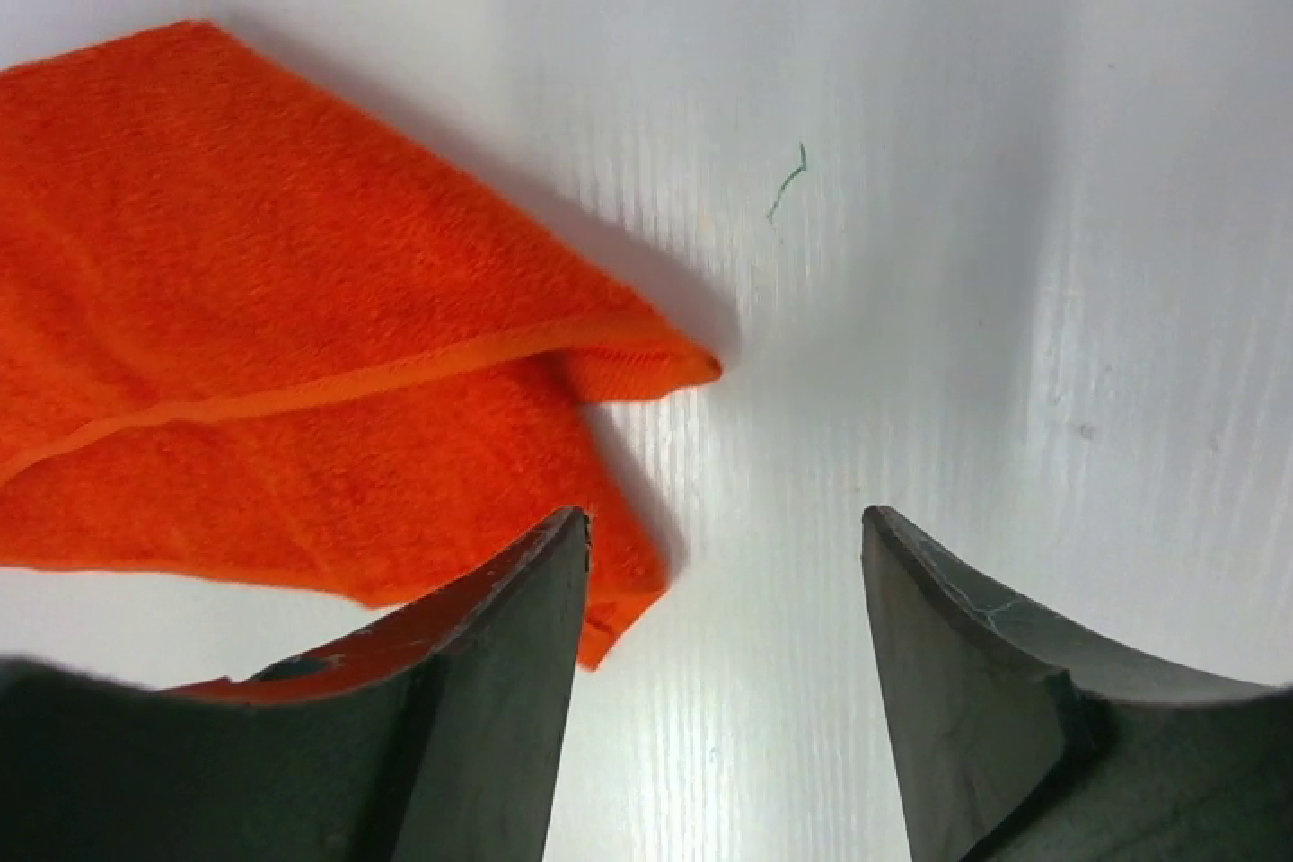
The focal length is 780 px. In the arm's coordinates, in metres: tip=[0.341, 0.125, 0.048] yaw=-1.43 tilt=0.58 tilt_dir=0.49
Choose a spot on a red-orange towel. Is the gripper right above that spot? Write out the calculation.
Red-orange towel: pixel (299, 342)
Where the gripper would land: (760, 448)
Error right in the image: about -0.102 m
Error up in the image: about 0.027 m
Image right, in the arm's axes = (cos(yaw), sin(yaw)) = (cos(-1.43), sin(-1.43)) = (0.140, -0.990)
Image up, in the arm's axes = (-sin(yaw), cos(yaw)) = (0.990, 0.140)
Move = error right * image right + error up * image up = -0.102 * (0.140, -0.990) + 0.027 * (0.990, 0.140) = (0.012, 0.105) m
Goal = tip + move = (0.341, 0.125) + (0.012, 0.105) = (0.353, 0.230) m
Length of the move = sqrt(0.012^2 + 0.105^2) = 0.106 m
Lined up (within 0.02 m)? 0.106 >= 0.02, so no
